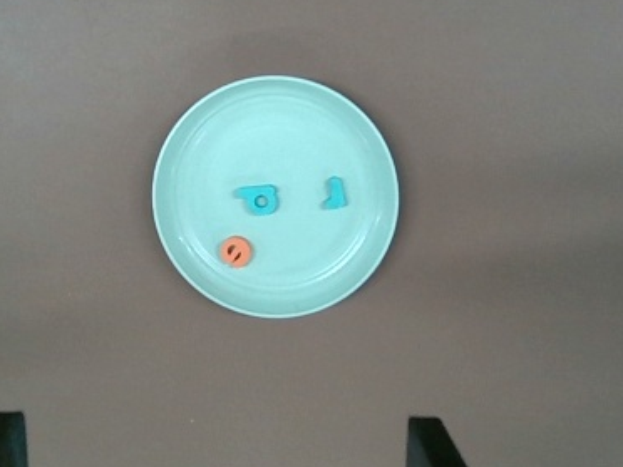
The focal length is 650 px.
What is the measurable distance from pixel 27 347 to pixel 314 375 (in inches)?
10.34

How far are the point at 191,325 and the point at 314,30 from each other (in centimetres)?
27.5

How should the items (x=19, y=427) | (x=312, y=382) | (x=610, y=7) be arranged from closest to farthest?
(x=19, y=427), (x=610, y=7), (x=312, y=382)

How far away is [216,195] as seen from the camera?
53.9 centimetres

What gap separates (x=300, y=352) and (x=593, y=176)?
0.939 ft

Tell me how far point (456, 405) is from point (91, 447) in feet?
1.113

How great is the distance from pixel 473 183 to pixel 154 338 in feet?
1.009

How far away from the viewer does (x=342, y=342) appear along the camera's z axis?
0.578 metres

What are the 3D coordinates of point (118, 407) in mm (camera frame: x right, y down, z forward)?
(-180, 161, 597)

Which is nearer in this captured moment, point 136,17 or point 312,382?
point 136,17

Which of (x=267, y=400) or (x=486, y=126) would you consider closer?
(x=486, y=126)

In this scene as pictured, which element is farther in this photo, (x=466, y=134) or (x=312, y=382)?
(x=312, y=382)

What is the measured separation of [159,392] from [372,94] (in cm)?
32.6

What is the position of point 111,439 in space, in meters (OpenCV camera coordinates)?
(-0.188, 0.193, 0.606)

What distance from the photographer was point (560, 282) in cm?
56.3

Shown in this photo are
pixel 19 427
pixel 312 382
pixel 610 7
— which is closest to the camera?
pixel 19 427

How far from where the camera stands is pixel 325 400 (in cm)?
59.3

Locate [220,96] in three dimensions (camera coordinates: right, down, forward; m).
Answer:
(-0.073, -0.109, 0.505)

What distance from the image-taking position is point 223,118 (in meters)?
0.521

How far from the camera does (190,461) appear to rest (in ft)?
2.002

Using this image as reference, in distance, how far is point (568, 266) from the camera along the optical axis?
560mm

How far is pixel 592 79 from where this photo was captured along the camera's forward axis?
52.2 cm

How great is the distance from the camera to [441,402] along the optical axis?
1.943 feet
